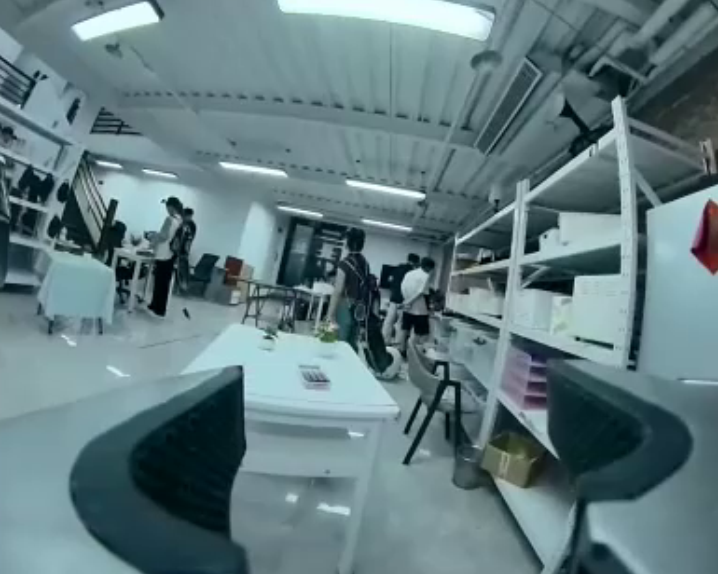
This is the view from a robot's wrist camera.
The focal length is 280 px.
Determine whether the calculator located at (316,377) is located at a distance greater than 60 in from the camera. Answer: no
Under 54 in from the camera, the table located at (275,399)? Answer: yes
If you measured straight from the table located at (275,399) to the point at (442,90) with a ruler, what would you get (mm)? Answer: 2601 mm
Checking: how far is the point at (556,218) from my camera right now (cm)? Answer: 181.2 cm
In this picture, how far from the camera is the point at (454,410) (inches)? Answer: 68.8 in
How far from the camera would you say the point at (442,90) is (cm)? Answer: 204.2 cm
